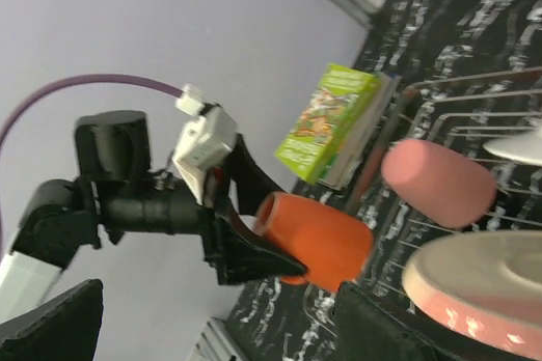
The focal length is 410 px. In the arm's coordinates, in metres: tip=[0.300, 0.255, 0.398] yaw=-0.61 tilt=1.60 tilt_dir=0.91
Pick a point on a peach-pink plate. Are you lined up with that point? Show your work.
Peach-pink plate: pixel (479, 283)
Where the gripper would land, going straight down: right of the picture
Error right in the picture ~ 0.015 m (as if seen from straight overhead; perspective puts the point's pixel left of the landing spot)
Error up in the picture ~ 0.079 m
Picture right, in the arm's axes = (cos(yaw), sin(yaw)) = (cos(-0.61), sin(-0.61)) = (0.820, -0.573)
Picture up, in the arm's axes = (-sin(yaw), cos(yaw)) = (0.573, 0.820)
Move = error right * picture right + error up * picture up = 0.015 * (0.820, -0.573) + 0.079 * (0.573, 0.820) = (0.058, 0.056) m
Goal = tip + move = (0.300, 0.255) + (0.058, 0.056) = (0.358, 0.311) m
Length of the move = sqrt(0.058**2 + 0.056**2) = 0.081 m
Lined up (within 0.02 m)? 0.081 >= 0.02, so no
